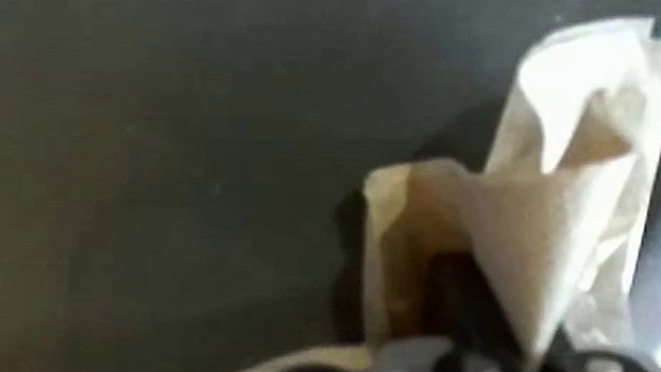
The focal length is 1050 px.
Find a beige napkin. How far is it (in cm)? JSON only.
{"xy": [542, 213], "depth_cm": 13.8}
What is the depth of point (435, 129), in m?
0.175
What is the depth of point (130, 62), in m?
0.177
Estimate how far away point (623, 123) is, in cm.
14.6
